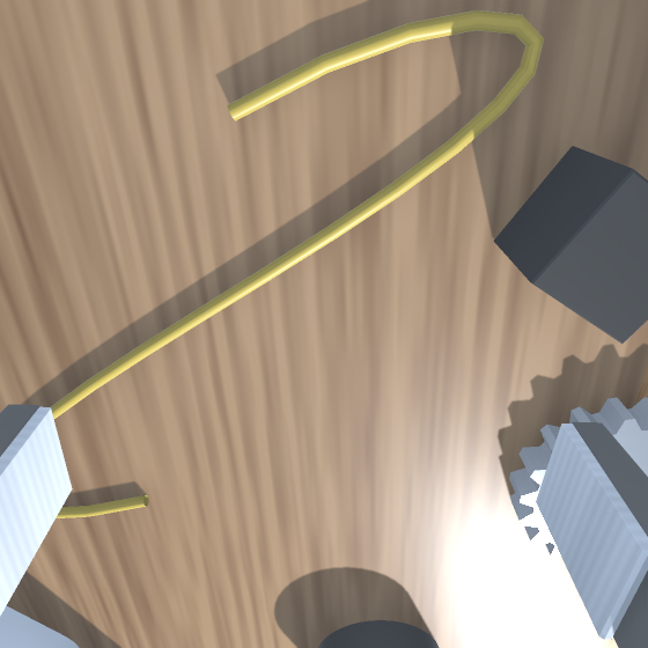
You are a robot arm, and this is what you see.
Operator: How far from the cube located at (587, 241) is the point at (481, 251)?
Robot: 0.031 m.
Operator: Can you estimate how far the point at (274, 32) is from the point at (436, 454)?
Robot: 0.122 m.
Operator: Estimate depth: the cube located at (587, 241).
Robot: 0.098 m.
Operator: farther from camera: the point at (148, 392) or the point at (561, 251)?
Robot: The point at (148, 392).
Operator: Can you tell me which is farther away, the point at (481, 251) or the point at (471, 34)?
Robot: The point at (481, 251).
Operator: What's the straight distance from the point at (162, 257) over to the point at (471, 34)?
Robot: 0.086 m.
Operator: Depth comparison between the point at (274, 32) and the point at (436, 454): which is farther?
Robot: The point at (436, 454).
